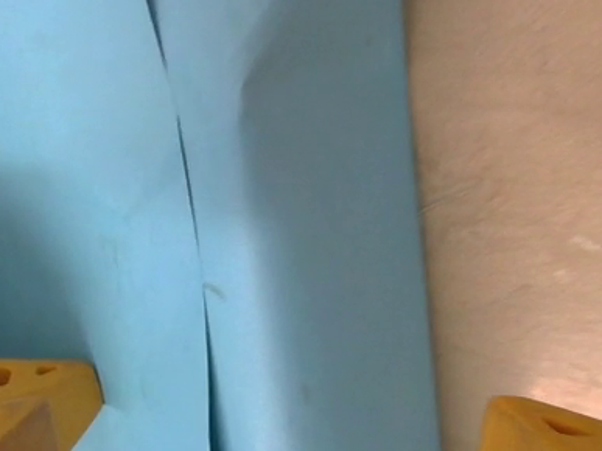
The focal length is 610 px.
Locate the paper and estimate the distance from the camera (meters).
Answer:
[283, 146], 0.127 meters

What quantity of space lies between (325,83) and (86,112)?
5.7 cm

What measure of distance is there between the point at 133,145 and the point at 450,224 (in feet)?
0.292

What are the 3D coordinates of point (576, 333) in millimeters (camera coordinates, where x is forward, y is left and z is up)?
(159, -69, -27)

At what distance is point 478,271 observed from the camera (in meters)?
0.171

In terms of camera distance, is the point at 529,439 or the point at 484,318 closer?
the point at 529,439

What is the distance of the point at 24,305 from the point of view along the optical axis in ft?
0.620

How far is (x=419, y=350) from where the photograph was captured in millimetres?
169

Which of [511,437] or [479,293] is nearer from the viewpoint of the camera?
[511,437]

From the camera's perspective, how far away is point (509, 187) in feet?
0.523

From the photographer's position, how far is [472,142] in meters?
0.162

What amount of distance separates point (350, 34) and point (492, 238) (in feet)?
0.221

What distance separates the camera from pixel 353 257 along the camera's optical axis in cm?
14.5

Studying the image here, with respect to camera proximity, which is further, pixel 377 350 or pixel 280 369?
pixel 377 350

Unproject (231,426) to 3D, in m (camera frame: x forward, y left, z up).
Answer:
(0.139, 0.016, -0.045)

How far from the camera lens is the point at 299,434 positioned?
13.7cm

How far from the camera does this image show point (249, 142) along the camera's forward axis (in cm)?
12.2

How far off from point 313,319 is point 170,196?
1.63 inches
